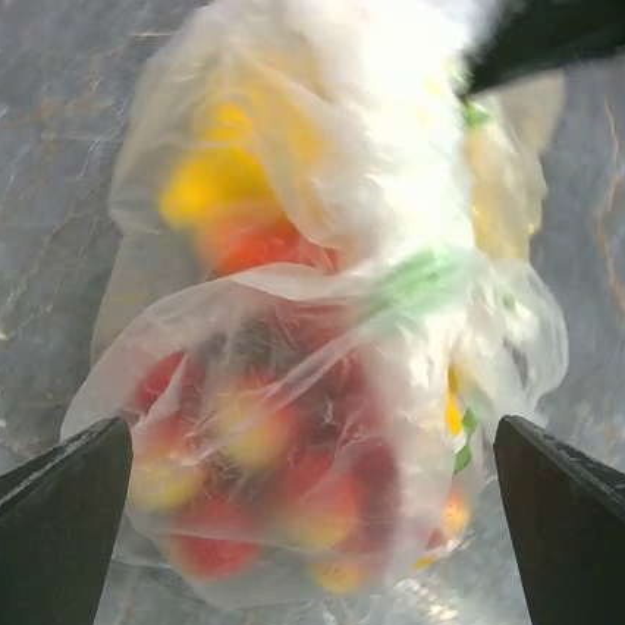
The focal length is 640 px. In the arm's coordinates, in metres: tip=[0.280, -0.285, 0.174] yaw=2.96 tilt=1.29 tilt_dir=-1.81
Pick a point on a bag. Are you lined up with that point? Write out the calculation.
Bag: pixel (322, 344)
Spot straight below the gripper: (243, 526)
Error right in the image ≈ 0.009 m
Error up in the image ≈ 0.036 m
Image right, in the arm's axes = (cos(yaw), sin(yaw)) = (cos(2.96), sin(2.96)) = (-0.984, 0.181)
Image up, in the arm's axes = (-sin(yaw), cos(yaw)) = (-0.181, -0.984)
Move = error right · image right + error up · image up = 0.009 · (-0.984, 0.181) + 0.036 · (-0.181, -0.984) = (-0.015, -0.034) m
Target = tip + move = (0.280, -0.285) + (-0.015, -0.034) = (0.265, -0.319) m
Length of the move = √((-0.015)² + (-0.034)²) = 0.037 m
Lined up (within 0.02 m)? 0.037 ≥ 0.02, so no
